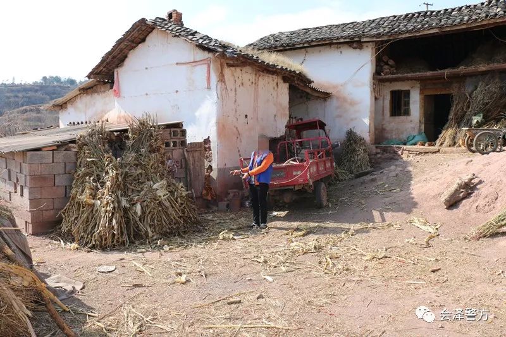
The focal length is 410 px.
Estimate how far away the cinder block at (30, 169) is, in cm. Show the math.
Endpoints: (21, 168), (41, 169)
Real size ~ 36.2 cm
Size in pixels = sqrt((41 - 21)**2 + (169 - 168)**2) = 20 px
Depth = focal length * real size / size in pixels = 410 * 36.2 / 20 = 742.1 cm
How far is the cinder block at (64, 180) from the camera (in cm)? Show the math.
Endpoints: (54, 180), (72, 179)
Real size ~ 35.4 cm
Size in pixels = sqrt((72 - 54)**2 + (180 - 179)**2) = 18 px
Depth = focal length * real size / size in pixels = 410 * 35.4 / 18 = 806.3 cm
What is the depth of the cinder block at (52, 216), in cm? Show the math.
Endpoints: (42, 215), (60, 215)
Real size ~ 33.9 cm
Size in pixels = 60 - 42 = 18 px
Depth = focal length * real size / size in pixels = 410 * 33.9 / 18 = 772.2 cm
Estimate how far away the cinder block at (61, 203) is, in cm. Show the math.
Endpoints: (53, 200), (68, 200)
Real size ~ 28.2 cm
Size in pixels = 68 - 53 = 15 px
Depth = focal length * real size / size in pixels = 410 * 28.2 / 15 = 770.8 cm
